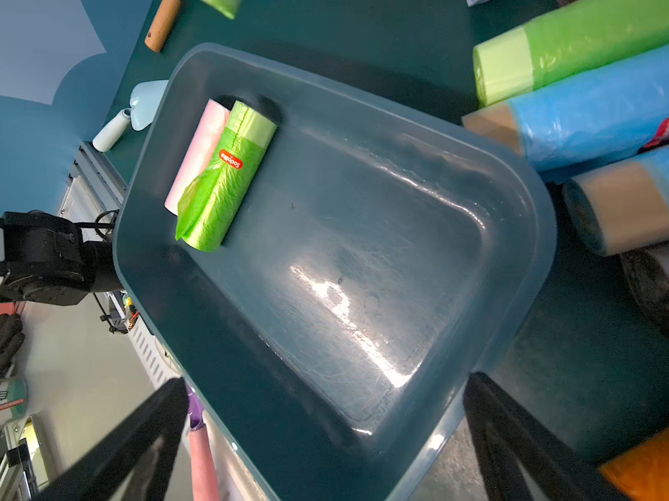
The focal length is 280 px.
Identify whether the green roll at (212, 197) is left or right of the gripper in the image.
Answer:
left
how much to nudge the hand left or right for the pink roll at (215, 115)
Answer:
11.2 cm to the left.
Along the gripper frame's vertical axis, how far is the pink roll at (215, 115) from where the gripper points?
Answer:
The pink roll at (215, 115) is 6.4 cm up.
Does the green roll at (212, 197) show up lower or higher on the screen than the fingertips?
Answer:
The green roll at (212, 197) is higher in the photo.
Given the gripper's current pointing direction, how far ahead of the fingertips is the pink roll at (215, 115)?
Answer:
26.2 cm along the approach axis.
